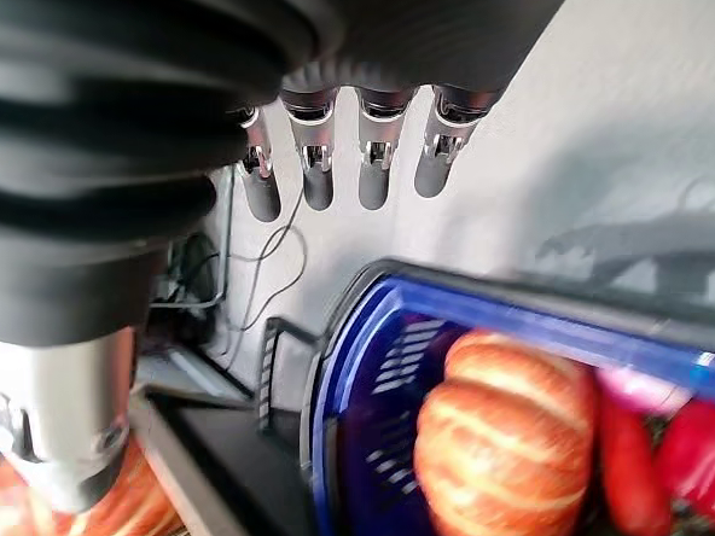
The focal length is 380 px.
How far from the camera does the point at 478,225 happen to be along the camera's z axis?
66.9 centimetres

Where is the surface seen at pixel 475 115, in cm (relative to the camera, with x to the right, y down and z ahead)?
(3.9, -5.1, 13.4)

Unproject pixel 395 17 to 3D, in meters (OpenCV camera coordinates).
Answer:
(0.007, -0.045, 0.072)

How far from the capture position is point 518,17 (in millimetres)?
80

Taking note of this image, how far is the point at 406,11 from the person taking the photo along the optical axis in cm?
7.1

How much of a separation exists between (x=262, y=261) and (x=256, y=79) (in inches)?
39.41

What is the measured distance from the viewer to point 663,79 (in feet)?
1.750

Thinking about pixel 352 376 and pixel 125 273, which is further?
pixel 352 376

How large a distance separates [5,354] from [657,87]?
70.5cm

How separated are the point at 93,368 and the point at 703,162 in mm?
663

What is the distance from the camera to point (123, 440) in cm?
8.8

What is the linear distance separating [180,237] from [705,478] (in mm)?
418

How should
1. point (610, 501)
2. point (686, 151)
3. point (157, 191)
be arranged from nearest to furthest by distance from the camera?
point (157, 191)
point (610, 501)
point (686, 151)

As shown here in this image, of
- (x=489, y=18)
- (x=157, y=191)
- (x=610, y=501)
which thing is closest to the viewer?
(x=157, y=191)

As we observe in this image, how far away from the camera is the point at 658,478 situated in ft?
1.046

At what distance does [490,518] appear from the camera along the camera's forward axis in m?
0.319

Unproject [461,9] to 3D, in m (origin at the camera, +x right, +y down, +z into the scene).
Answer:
(0.019, -0.047, 0.074)

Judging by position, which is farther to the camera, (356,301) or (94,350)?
(356,301)

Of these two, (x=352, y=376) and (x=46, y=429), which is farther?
(x=352, y=376)

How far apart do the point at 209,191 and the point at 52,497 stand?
3.13 inches

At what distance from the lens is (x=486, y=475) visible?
1.049ft

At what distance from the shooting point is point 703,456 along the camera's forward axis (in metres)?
0.301

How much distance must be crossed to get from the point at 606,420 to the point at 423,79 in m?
0.381
